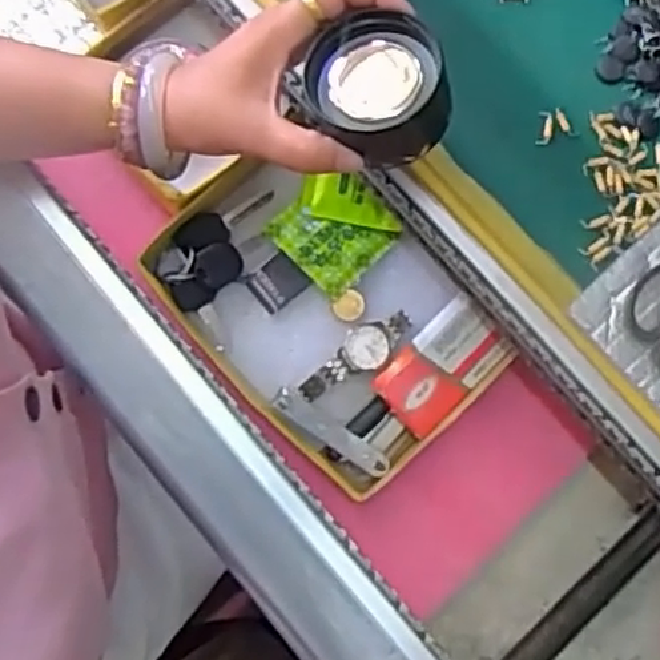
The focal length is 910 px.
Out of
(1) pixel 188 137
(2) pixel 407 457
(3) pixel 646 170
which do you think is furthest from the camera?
(2) pixel 407 457

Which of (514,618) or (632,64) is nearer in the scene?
(632,64)

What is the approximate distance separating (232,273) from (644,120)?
0.26m

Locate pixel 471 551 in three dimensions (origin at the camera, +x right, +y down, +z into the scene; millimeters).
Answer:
(86, 133, 567)

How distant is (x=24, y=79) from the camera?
0.44 m

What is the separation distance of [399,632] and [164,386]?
0.17 meters

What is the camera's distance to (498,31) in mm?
503

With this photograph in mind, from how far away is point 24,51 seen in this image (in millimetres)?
447

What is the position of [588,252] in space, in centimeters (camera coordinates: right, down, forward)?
(13.8, -4.2, 47.9)

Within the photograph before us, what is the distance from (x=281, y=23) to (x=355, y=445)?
258mm

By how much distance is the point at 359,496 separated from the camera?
53.5 centimetres

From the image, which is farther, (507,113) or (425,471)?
(425,471)

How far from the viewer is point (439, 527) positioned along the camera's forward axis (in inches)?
22.12

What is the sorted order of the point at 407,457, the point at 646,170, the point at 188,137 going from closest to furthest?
the point at 188,137
the point at 646,170
the point at 407,457

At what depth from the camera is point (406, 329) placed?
556mm

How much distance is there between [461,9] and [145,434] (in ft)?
0.95

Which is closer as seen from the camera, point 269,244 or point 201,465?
point 201,465

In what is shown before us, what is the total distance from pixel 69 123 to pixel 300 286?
179 millimetres

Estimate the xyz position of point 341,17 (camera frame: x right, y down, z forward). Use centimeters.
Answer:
(0.5, -14.5, 41.1)

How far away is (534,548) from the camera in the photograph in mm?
577

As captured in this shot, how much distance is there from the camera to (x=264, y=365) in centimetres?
55.6

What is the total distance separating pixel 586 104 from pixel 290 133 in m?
0.18

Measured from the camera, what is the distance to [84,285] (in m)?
0.48
